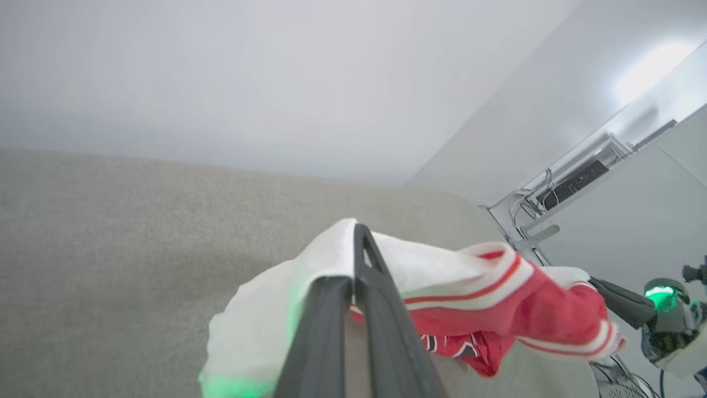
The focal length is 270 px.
- In this photo, does point (264, 103) lie less than 70 cm from the point the shot was taken from? (Y/N)
- Y
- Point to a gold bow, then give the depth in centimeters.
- gold bow not found
- Where in the image can you see a pale wall?
- (276, 83)
